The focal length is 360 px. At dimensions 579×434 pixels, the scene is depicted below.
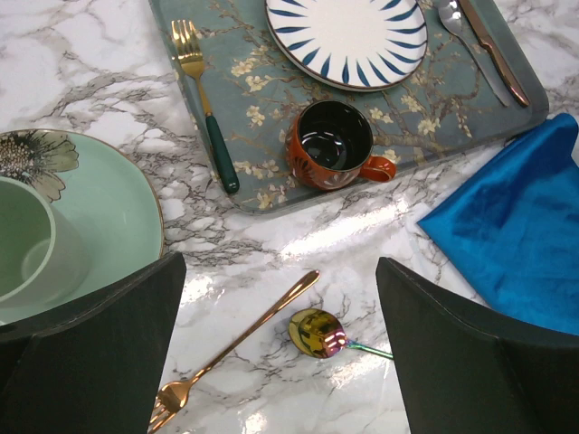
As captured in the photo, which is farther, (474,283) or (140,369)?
(474,283)

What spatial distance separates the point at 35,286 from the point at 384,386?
29.9 cm

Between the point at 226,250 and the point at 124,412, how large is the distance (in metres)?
0.242

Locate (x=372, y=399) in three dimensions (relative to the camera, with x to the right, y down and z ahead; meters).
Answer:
(0.076, 0.168, 0.332)

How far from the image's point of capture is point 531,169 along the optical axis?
423mm

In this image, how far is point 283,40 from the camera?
0.393 meters

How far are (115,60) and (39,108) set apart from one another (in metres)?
0.089

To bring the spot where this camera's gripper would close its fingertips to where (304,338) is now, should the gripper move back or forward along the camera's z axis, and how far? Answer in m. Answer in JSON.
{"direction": "forward", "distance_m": 0.147}

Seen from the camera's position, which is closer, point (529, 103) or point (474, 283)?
point (474, 283)

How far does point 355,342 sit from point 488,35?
0.449 meters

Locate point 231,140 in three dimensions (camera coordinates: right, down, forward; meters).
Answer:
(-0.062, -0.083, 0.364)

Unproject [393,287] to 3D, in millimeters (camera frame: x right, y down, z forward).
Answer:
(35, 23, 124)

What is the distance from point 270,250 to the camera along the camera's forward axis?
348 millimetres

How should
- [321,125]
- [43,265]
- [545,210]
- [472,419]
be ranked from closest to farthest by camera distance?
[472,419] → [43,265] → [321,125] → [545,210]

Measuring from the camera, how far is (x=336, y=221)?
371 mm

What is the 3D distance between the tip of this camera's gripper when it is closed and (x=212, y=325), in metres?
0.197

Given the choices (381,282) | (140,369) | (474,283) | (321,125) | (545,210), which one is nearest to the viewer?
(140,369)

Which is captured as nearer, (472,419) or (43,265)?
(472,419)

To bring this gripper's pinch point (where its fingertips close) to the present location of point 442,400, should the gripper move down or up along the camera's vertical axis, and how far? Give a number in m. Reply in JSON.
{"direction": "down", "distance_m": 0.024}

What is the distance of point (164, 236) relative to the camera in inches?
12.21

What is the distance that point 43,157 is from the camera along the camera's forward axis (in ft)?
1.029

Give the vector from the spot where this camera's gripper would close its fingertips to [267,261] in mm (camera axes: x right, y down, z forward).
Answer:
(-17, 20, 195)

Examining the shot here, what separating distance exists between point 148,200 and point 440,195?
31.3 cm

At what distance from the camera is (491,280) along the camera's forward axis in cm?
38.5

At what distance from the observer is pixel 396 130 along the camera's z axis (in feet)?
1.343

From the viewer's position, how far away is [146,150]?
34.8 centimetres

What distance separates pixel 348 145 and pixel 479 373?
1.032ft
